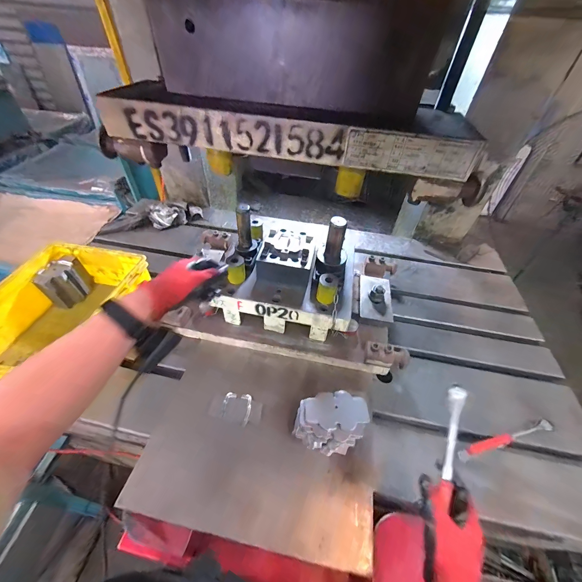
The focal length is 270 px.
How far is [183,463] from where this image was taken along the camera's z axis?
0.51 m

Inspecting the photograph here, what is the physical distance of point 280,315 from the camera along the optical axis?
0.61 m

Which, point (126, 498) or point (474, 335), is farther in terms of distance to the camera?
point (474, 335)

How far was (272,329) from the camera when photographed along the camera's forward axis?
0.66 meters

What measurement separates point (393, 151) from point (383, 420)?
1.672 feet

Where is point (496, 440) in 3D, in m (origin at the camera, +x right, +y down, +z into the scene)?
(0.393, 0.286, 0.515)

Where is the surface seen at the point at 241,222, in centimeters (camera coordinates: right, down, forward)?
(-11.5, -15.8, 62.0)

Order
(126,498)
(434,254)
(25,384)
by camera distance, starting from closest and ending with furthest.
(25,384), (126,498), (434,254)

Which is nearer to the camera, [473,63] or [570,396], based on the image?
[570,396]

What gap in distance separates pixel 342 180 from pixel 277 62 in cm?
17.4

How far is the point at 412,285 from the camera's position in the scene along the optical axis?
88.1 centimetres

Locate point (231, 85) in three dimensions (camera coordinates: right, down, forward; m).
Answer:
(-0.083, -0.287, 0.376)

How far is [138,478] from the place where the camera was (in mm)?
487

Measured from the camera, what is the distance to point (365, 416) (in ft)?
1.56

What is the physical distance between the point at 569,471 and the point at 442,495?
442mm

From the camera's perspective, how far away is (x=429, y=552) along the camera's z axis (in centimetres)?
33.7

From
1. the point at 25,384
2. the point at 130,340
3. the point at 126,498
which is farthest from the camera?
the point at 126,498

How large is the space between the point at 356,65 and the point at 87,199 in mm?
2647

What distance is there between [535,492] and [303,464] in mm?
543

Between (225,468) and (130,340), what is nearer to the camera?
(130,340)

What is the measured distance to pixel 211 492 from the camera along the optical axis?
1.581ft

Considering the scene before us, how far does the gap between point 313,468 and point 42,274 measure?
2.645ft

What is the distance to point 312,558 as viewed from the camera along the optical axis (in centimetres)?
42.5
